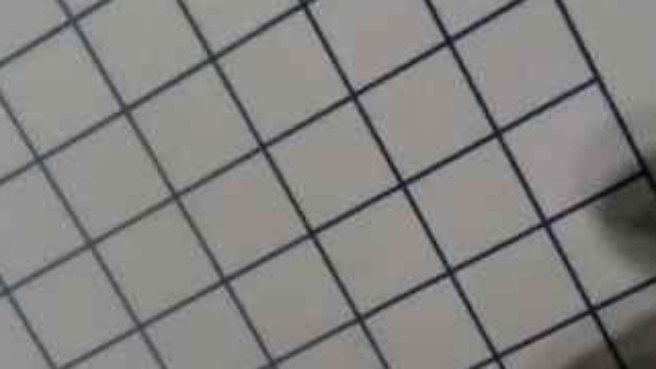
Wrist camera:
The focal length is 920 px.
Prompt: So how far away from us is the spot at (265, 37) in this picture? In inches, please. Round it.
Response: 8

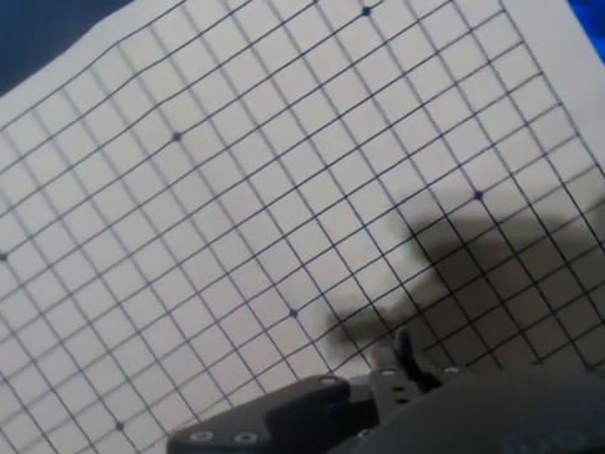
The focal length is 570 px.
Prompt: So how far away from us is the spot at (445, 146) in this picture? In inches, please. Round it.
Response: 14

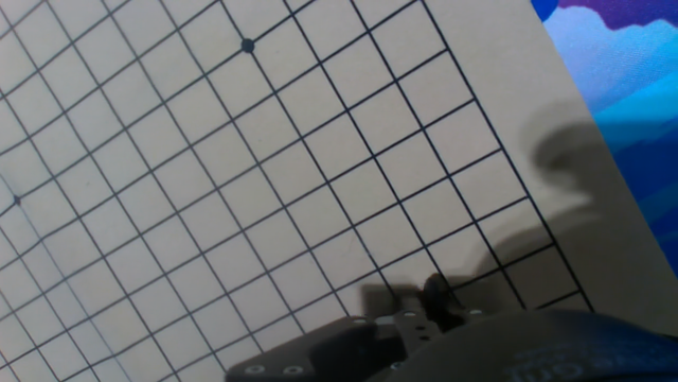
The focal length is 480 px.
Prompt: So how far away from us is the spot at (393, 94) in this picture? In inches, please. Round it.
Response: 8

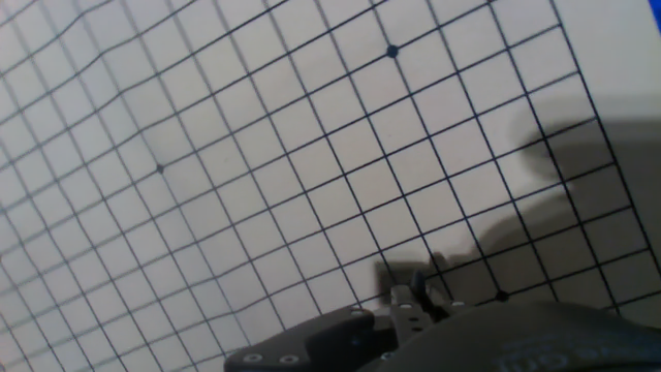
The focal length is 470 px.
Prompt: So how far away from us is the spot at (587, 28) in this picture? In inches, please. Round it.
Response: 8

